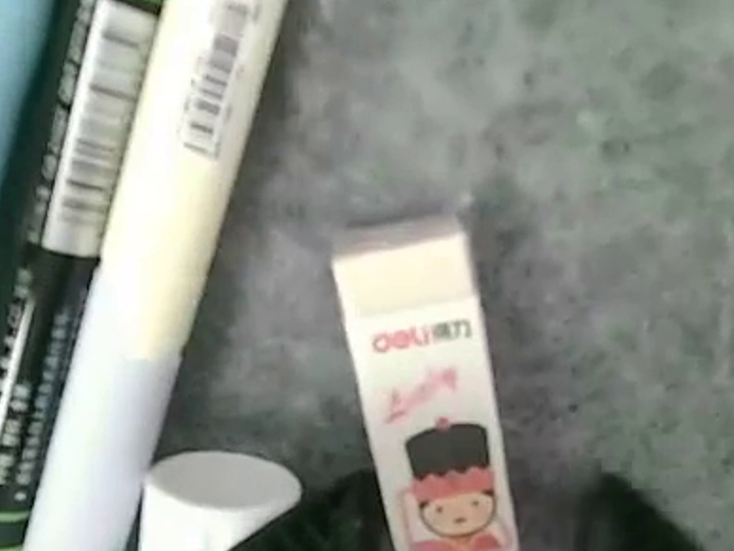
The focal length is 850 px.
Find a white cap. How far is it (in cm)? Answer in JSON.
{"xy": [203, 500], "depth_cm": 10.7}
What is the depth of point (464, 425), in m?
0.106
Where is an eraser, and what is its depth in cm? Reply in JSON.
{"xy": [430, 425], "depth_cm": 10.6}
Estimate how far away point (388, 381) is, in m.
0.104
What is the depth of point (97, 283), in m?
0.101
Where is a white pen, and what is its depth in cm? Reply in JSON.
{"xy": [176, 197], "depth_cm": 9.7}
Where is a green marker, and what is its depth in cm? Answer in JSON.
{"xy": [50, 256], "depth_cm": 10.0}
